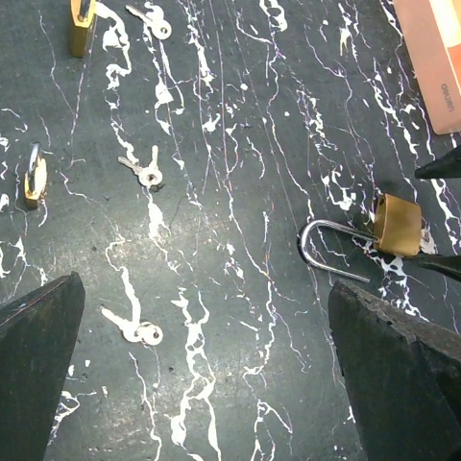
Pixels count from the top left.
L/R of the brass padlock at column 398, row 213 w.r.t. gripper = Right.
the curved chrome bend at column 319, row 223 lateral offset from jaws = Right by 4.1 inches.
the brass padlock at column 398, row 213 offset from fingertips along pointing direction = 7.4 inches.
